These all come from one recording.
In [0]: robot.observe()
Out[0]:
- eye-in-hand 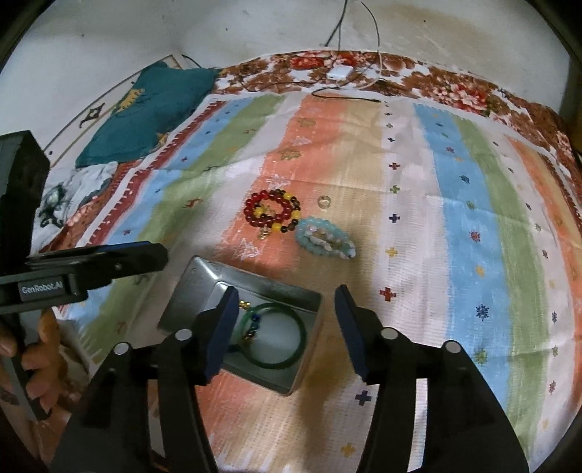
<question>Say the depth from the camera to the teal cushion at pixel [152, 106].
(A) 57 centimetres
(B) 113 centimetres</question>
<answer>A</answer>
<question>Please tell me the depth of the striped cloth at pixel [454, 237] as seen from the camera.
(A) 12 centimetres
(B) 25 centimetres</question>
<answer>B</answer>
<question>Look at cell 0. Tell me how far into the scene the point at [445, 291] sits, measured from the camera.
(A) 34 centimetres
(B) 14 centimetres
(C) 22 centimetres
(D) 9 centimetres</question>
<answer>C</answer>
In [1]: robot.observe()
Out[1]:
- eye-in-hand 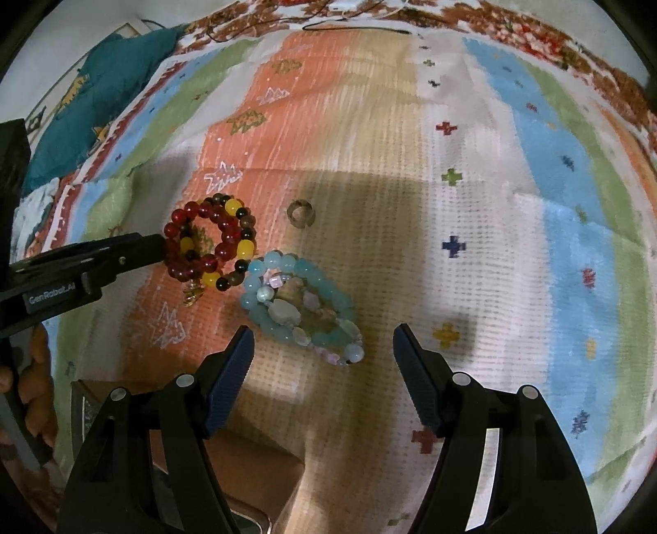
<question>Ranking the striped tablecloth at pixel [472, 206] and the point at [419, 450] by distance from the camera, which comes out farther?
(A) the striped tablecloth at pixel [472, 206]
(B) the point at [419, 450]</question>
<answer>A</answer>
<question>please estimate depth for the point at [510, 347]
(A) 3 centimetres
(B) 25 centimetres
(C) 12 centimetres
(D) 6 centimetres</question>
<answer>C</answer>
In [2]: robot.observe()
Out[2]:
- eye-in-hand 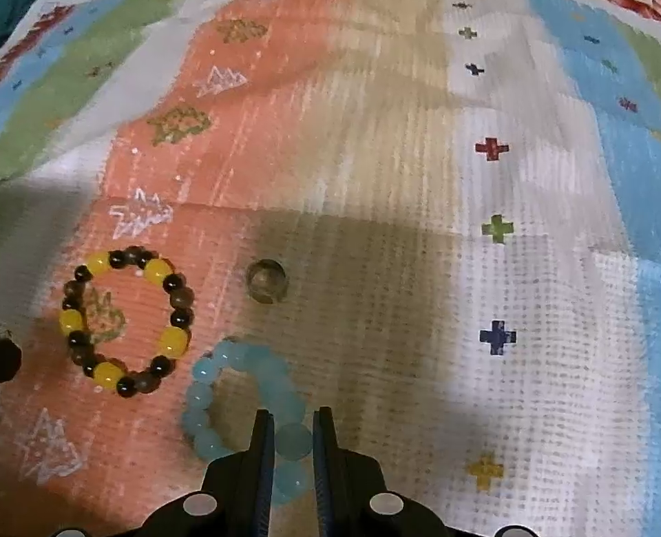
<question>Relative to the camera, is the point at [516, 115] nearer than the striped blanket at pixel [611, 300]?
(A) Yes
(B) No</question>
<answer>B</answer>
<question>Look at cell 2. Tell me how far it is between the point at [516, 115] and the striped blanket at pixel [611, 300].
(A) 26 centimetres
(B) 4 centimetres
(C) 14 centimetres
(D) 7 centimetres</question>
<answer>C</answer>
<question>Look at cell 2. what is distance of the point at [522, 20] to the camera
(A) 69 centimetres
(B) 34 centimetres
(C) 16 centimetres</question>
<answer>B</answer>
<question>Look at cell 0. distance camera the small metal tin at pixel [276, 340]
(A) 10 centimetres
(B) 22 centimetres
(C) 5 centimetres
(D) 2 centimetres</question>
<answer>B</answer>
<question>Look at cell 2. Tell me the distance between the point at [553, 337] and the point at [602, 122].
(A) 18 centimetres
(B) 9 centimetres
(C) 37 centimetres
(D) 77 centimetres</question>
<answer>A</answer>
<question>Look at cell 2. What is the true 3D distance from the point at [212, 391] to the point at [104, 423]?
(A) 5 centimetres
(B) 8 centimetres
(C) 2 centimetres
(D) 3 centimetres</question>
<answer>A</answer>
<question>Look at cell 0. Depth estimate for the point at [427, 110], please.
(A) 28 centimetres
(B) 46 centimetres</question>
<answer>B</answer>
